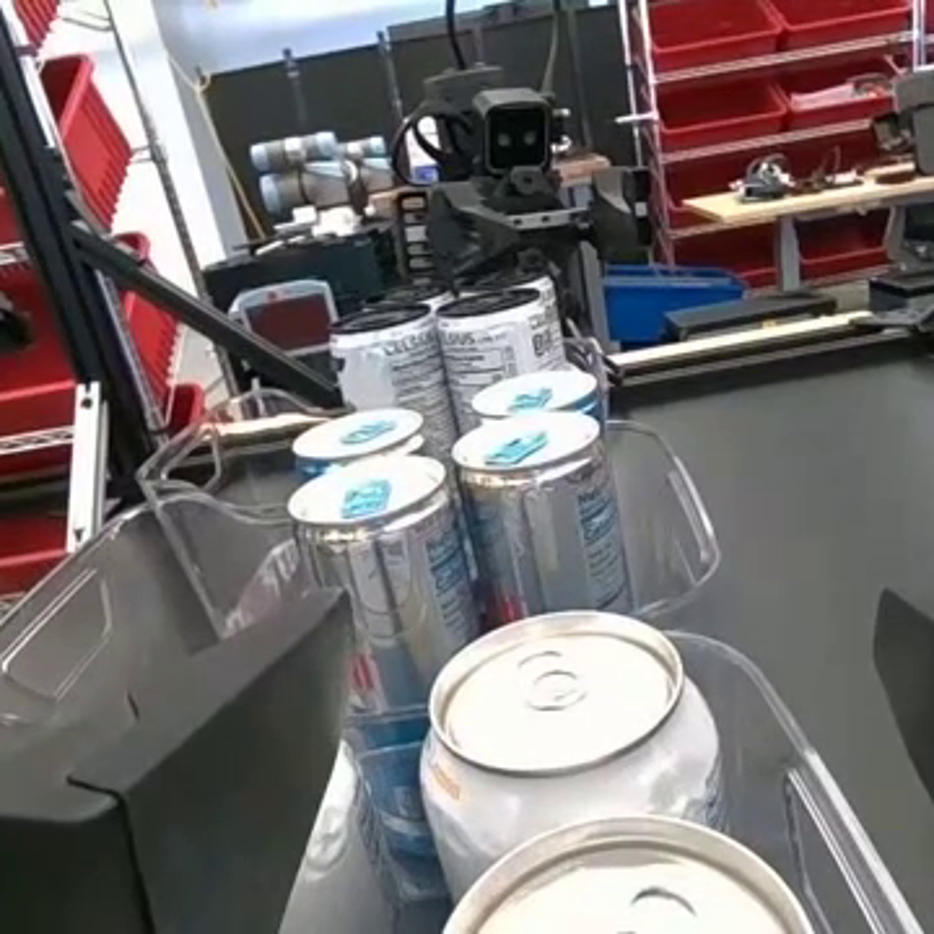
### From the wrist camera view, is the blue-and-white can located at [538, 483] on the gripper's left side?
Yes

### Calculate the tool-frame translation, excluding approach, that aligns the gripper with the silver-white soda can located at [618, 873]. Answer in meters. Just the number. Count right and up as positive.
(0.003, -0.052)

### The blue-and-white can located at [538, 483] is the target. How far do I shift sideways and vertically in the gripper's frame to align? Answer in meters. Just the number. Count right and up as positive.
(-0.010, -0.045)

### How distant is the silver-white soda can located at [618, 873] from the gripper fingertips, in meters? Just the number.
0.053

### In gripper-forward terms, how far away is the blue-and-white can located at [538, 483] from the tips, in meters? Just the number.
0.160

